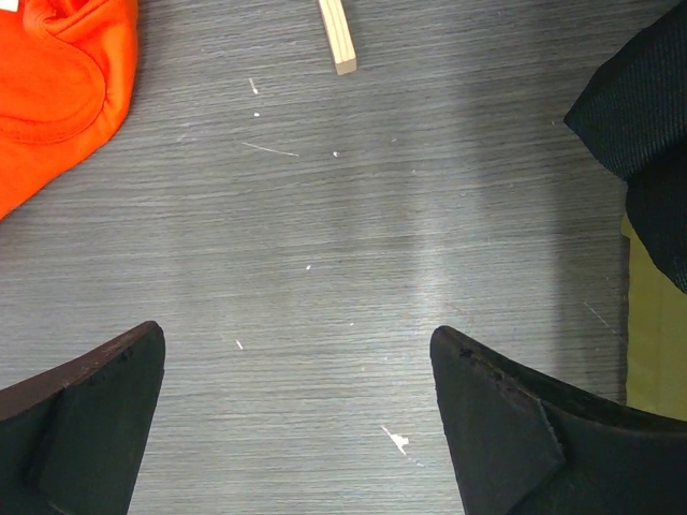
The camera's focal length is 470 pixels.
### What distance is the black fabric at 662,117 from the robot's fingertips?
11.7cm

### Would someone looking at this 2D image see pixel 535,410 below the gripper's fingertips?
yes

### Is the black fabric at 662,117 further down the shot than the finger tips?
no

